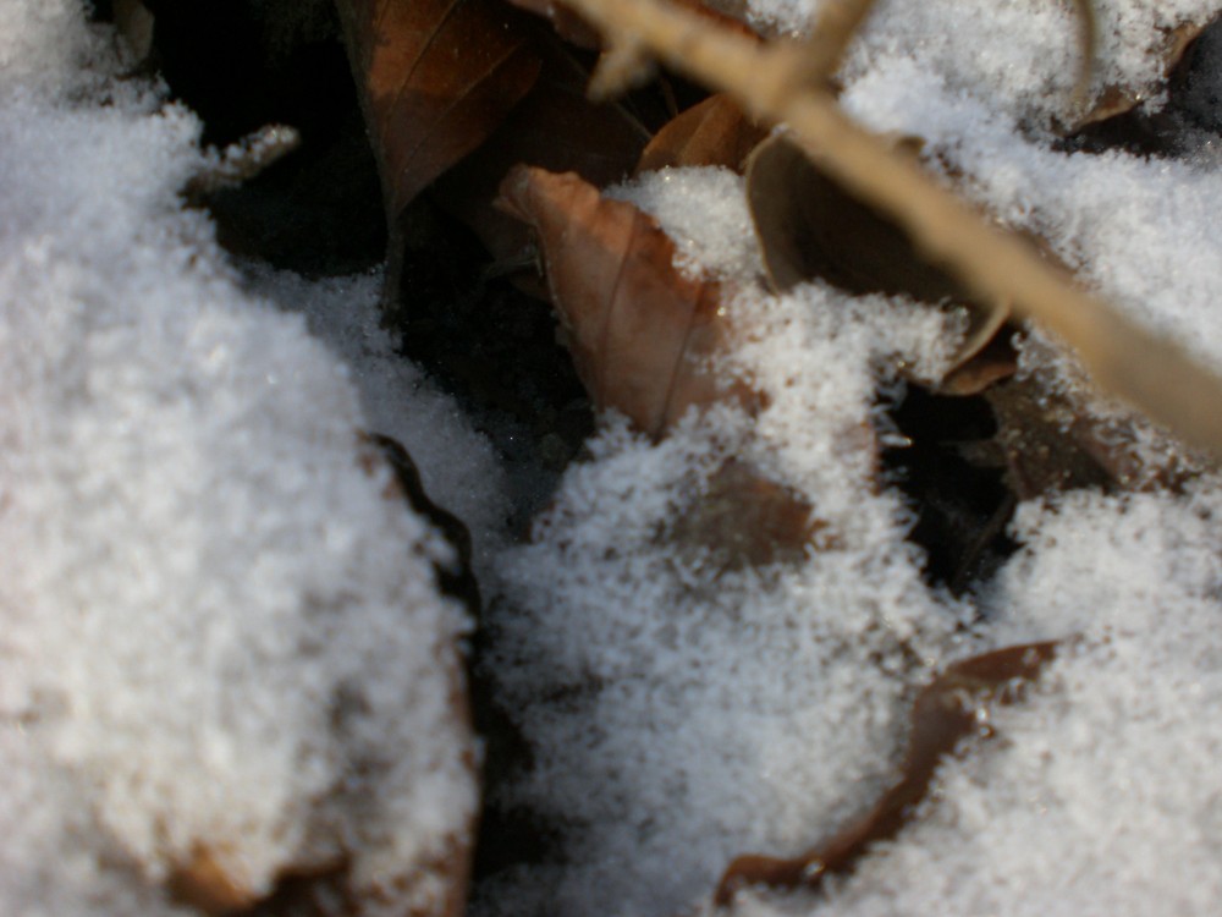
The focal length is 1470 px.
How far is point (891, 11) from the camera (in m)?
0.133
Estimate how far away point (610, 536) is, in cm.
11.9
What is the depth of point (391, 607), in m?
0.104
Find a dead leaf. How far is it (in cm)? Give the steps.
Position in the image: (919, 768)
Endpoints: (724, 905), (1056, 643)
Size in pixels = sqrt((1056 - 724)^2 + (905 - 643)^2) = 423 px
Actual size: about 3.2 cm
Depth = focal length * actual size / size in pixels = 1470 * 3.2 / 423 = 11.1 cm
